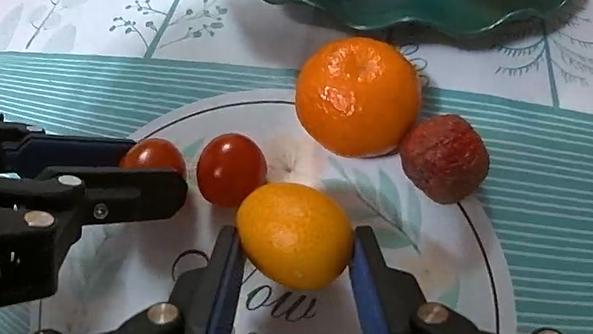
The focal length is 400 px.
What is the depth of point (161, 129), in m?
0.181
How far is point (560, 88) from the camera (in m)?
0.152
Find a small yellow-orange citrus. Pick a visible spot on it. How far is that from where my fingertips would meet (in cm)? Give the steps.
Where the fingertips would meet: pixel (298, 243), depth ~ 12.9 cm
Small yellow-orange citrus: pixel (294, 234), depth ~ 10.1 cm
Ahead = object depth - fingertip depth = 10.1 - 12.9 = -2.8 cm
Right of the fingertips ~ -0.1 cm
Down from the fingertips ~ -1.0 cm
Straight-line distance = sqrt(ahead**2 + right**2 + down**2) = sqrt((-2.8)**2 + (-0.1)**2 + (-1.0)**2) = 3.0 cm
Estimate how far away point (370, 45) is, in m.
0.138
